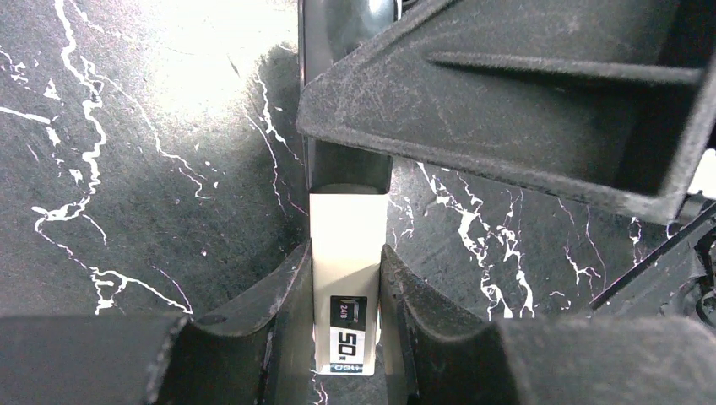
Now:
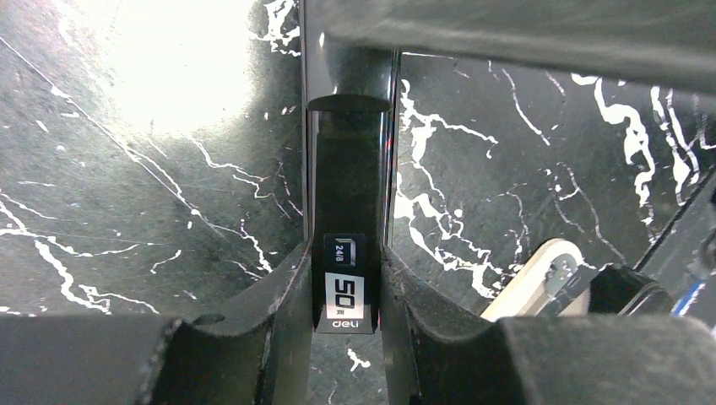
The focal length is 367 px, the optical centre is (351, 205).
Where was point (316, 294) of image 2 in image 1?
moved
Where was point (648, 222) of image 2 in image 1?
[634, 241]
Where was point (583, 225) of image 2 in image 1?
[575, 217]
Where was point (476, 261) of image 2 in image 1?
[467, 207]
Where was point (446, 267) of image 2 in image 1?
[438, 199]
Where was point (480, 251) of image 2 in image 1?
[474, 198]
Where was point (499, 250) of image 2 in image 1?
[492, 205]
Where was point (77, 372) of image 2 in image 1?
on the gripper
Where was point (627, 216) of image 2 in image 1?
[617, 226]
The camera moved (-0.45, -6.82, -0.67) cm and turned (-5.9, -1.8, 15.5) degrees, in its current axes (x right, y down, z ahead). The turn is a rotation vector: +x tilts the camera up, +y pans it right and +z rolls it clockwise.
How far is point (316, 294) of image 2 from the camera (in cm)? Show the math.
In image 1: it moved, so can't triangulate
Depth by eye: about 12.2 cm
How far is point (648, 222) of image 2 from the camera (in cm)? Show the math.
In image 1: (634, 241)
Lens distortion: small
Without the rotation = (634, 241) rotated by (5.9, 1.8, -15.5) degrees = (649, 123)
Shift in y = 123 - 222 = -99 px
Pixels from centre = 123 - 205 = -82 px
Depth = (focal length * move down - pixels from centre * move ahead) / shift = (367 * (-6.82) - (-82) * (-0.67)) / (-99) = (-2502.94 - 54.94) / (-99) = -2557.88 / (-99) = 25.8 cm
